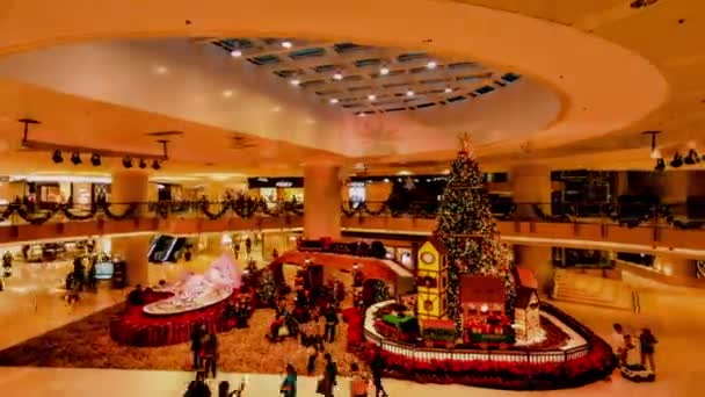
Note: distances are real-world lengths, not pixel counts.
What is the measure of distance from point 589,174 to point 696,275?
7.78 meters

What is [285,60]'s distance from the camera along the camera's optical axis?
416 inches

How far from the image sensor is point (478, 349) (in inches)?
428

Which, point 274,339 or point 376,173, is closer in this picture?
point 274,339

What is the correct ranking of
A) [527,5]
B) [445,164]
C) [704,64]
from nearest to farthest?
1. [527,5]
2. [704,64]
3. [445,164]

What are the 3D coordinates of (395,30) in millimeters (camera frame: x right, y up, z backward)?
(420, 1620, -4430)

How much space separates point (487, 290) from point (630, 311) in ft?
32.9

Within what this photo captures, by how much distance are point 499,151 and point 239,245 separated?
23.6 metres

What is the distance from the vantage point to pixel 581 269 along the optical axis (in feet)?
84.1

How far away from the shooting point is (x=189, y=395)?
8430 millimetres

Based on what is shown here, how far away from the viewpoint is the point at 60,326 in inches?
614

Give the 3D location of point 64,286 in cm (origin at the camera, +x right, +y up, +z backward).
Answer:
(-1420, -431, -2258)

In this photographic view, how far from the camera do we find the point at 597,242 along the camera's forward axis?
609 inches

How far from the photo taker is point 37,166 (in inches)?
752

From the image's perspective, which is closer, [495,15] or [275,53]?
[495,15]

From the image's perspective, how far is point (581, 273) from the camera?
24969mm

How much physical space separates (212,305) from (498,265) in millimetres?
9592

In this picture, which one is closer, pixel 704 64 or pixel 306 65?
pixel 704 64

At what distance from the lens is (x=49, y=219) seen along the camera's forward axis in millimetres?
16047

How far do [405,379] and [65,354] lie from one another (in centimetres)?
943

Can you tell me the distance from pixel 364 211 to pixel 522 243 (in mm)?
7663

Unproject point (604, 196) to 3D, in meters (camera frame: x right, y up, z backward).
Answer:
(15.55, 0.11, -28.25)

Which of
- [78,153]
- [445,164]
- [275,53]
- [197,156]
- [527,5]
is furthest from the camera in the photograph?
[445,164]
